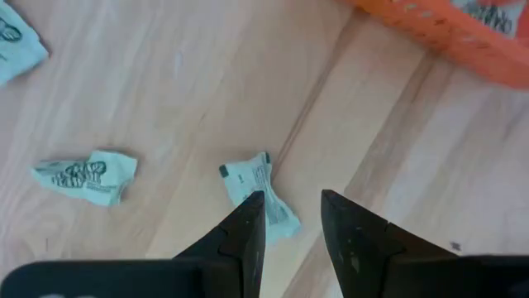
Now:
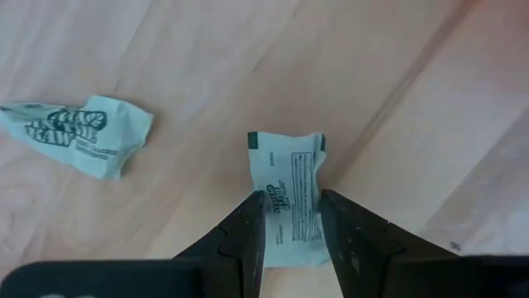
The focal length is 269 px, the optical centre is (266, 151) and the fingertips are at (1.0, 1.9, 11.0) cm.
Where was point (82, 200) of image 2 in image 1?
[95, 222]
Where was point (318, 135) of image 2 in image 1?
[263, 154]
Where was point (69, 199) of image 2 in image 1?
[86, 223]
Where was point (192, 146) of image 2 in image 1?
[167, 176]
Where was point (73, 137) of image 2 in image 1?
[84, 181]
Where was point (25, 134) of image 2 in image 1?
[51, 183]
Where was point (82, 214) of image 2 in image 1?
[96, 232]
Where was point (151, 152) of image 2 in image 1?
[139, 184]
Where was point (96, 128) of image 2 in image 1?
[99, 173]
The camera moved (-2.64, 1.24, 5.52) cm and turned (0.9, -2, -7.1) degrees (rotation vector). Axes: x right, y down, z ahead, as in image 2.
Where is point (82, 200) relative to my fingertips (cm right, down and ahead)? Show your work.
In image 1: (95, 222)
Lens distortion: small
Without the rotation = (95, 222) rotated by (-0.9, 2, 7.1) degrees = (100, 204)
Shift in x = 100 - 82 = 18 px
Pixels from centre = 100 - 266 = -166 px
Depth = (focal length · move right - pixels from centre · move ahead) / shift = (269 · (-2.64) - (-166) · 5.52) / 18 = (-710.16 - (-916.32)) / 18 = 206.16 / 18 = 11.5 cm
Right of the camera = (x - centre x) · depth / focal length = (82 - 266) · 11.5 / 269 = -7.9 cm
Down from the camera = (y - centre y) · depth / focal length = (200 - 151) · 11.5 / 269 = 2.1 cm
Offset = (right, down, depth) - fingertips = (-7.9, 2.1, 11.5) - (1.0, 1.9, 11.0) = (-8.9, 0.2, 0.5) cm
Would closing now pinch that exact spot? no
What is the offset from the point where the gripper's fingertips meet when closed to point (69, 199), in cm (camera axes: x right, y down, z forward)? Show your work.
In image 1: (86, 223)
Lens distortion: small
Without the rotation = (86, 223) rotated by (-0.9, 2, 7.1) degrees = (91, 204)
Shift in x = 91 - 69 = 22 px
Pixels from centre = 91 - 266 = -175 px
Depth = (focal length · move right - pixels from centre · move ahead) / shift = (269 · (-2.64) - (-175) · 5.52) / 22 = (-710.16 - (-966)) / 22 = 255.84 / 22 = 11.6 cm
Right of the camera = (x - centre x) · depth / focal length = (69 - 266) · 11.6 / 269 = -8.5 cm
Down from the camera = (y - centre y) · depth / focal length = (199 - 151) · 11.6 / 269 = 2.1 cm
Offset = (right, down, depth) - fingertips = (-8.5, 2.1, 11.6) - (1.0, 1.9, 11.0) = (-9.5, 0.2, 0.6) cm
Would closing now pinch that exact spot? no
